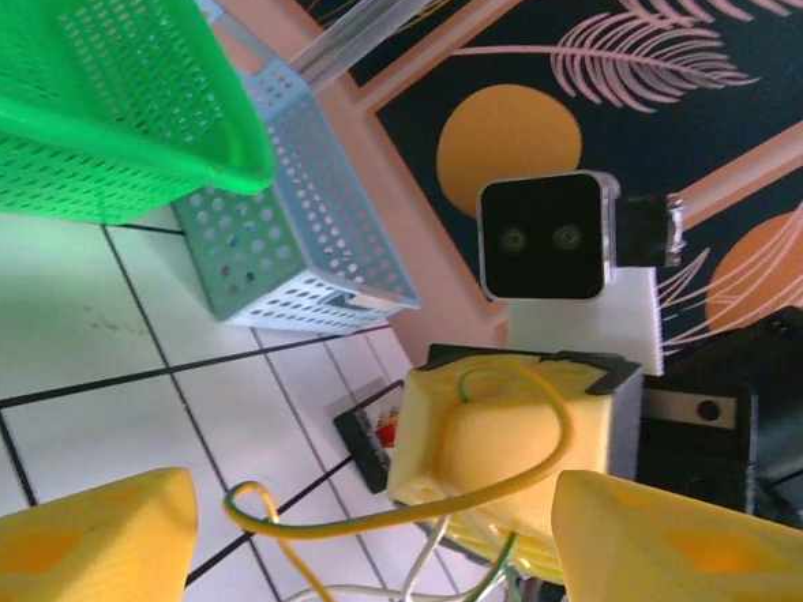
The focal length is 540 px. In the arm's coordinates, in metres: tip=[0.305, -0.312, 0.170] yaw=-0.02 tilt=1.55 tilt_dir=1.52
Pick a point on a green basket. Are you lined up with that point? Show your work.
Green basket: at (89, 100)
Where the gripper would land if it went straight down: below the picture
Error right in the picture ~ -0.129 m
Error up in the picture ~ 0.308 m
Picture right, in the arm's axes = (cos(yaw), sin(yaw)) = (cos(-0.02), sin(-0.02)) = (1.000, -0.020)
Picture up, in the arm's axes = (-sin(yaw), cos(yaw)) = (0.020, 1.000)
Move = error right * picture right + error up * picture up = -0.129 * (1.000, -0.020) + 0.308 * (0.020, 1.000) = (-0.123, 0.311) m
Target = tip + move = (0.305, -0.312) + (-0.123, 0.311) = (0.182, -0.001) m
Distance to move = sqrt((-0.123)**2 + 0.311**2) = 0.334 m
Lined up (within 0.02 m)? 0.334 >= 0.02, so no
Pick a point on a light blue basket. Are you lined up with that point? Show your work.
Light blue basket: at (295, 256)
Where the gripper would land if it went straight down: below the picture
Error right in the picture ~ 0.021 m
Error up in the picture ~ 0.242 m
Picture right, in the arm's axes = (cos(yaw), sin(yaw)) = (cos(-0.02), sin(-0.02)) = (1.000, -0.020)
Picture up, in the arm's axes = (-sin(yaw), cos(yaw)) = (0.020, 1.000)
Move = error right * picture right + error up * picture up = 0.021 * (1.000, -0.020) + 0.242 * (0.020, 1.000) = (0.026, 0.242) m
Target = tip + move = (0.305, -0.312) + (0.026, 0.242) = (0.331, -0.070) m
Distance to move = sqrt(0.026**2 + 0.242**2) = 0.243 m
Lined up (within 0.02 m)? 0.243 >= 0.02, so no
